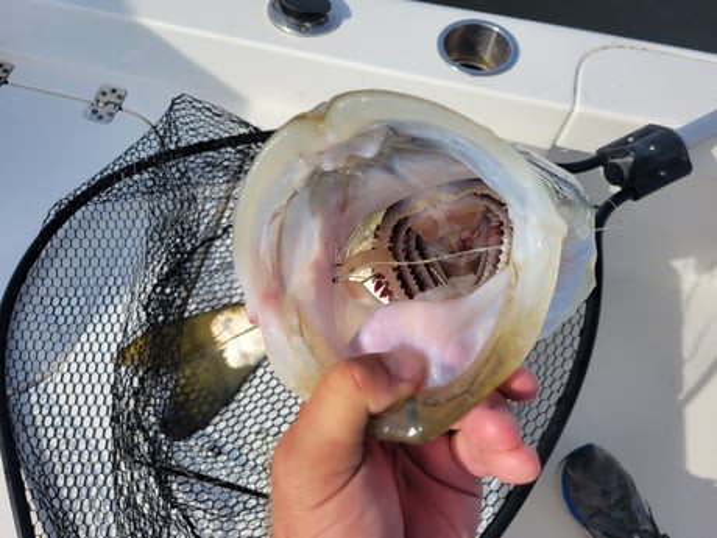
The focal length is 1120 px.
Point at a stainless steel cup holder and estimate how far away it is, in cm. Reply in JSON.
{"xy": [477, 47], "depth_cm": 138.9}
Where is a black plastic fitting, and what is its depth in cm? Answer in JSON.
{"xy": [646, 159], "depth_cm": 120.4}
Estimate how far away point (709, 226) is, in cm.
138.6
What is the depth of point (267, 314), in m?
0.915
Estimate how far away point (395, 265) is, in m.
1.019
